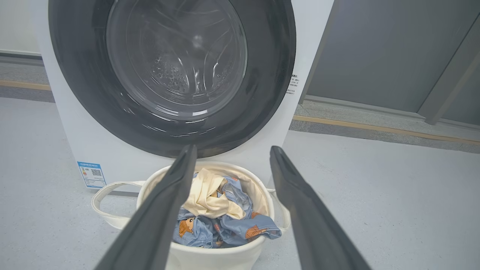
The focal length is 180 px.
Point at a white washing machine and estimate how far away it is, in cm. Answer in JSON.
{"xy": [177, 73], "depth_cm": 43.6}
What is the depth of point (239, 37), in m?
0.371
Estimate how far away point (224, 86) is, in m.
0.435
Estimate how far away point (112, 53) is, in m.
0.391
